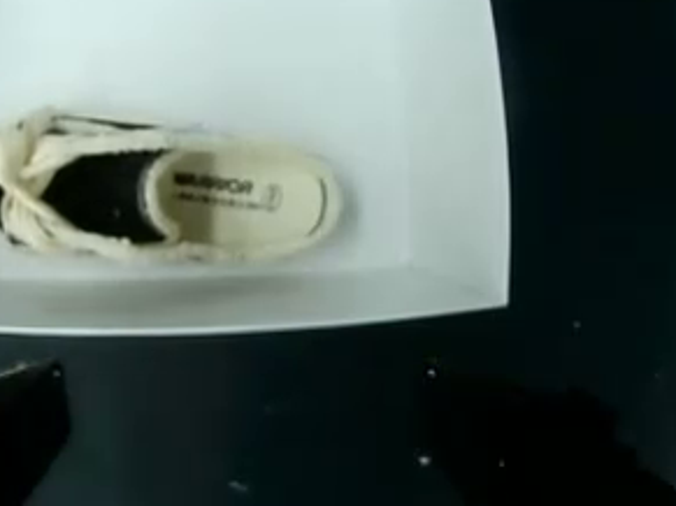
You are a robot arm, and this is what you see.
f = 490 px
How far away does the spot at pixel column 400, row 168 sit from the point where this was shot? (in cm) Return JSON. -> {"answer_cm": 35.3}
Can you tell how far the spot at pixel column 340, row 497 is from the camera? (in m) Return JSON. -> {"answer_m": 0.379}
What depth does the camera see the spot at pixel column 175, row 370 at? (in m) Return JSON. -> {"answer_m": 0.340}
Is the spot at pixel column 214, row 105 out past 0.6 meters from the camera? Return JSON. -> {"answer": false}
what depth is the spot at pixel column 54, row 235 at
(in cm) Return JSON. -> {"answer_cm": 23.1}
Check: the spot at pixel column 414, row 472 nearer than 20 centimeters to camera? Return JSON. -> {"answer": false}
